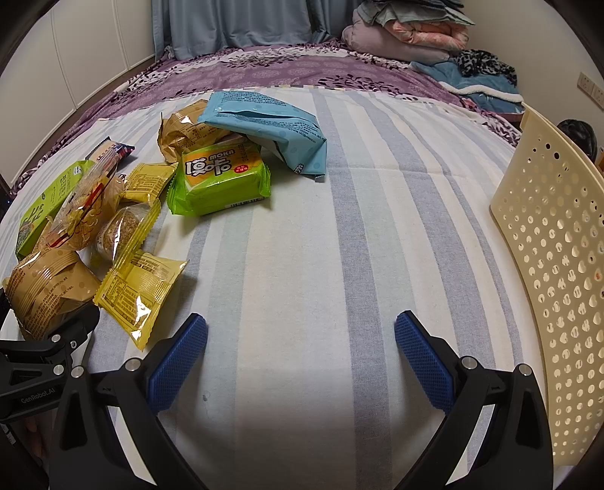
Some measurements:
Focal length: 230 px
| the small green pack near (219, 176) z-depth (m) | 0.14 |
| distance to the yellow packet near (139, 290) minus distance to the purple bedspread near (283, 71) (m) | -0.51 |
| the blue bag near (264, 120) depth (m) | 0.15 |
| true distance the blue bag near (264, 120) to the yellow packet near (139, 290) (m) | 0.14 |
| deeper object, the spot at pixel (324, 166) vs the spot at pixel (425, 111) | spot at pixel (425, 111) |
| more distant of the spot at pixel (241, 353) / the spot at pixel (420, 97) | spot at pixel (420, 97) |
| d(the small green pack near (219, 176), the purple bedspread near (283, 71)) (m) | 0.72 |
